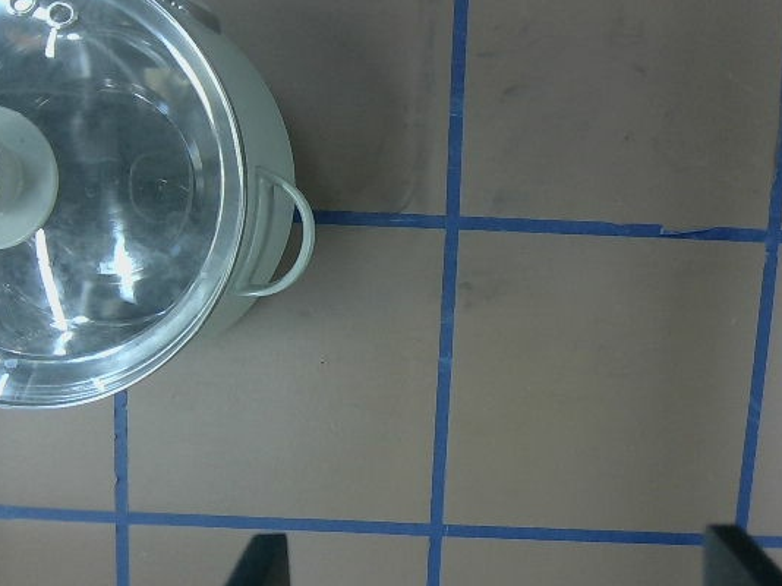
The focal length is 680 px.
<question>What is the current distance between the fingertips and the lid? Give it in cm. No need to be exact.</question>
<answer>33</answer>
